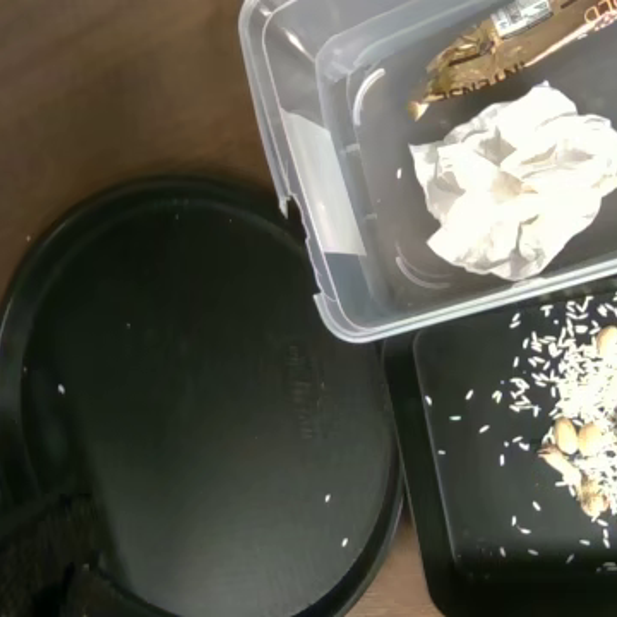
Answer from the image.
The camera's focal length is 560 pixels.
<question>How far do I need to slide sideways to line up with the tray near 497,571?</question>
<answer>right: 8.6 cm</answer>
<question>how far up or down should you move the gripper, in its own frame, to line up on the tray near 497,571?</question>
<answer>down: 23.0 cm</answer>
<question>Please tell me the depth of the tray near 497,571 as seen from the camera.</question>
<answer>approximately 35.4 cm</answer>
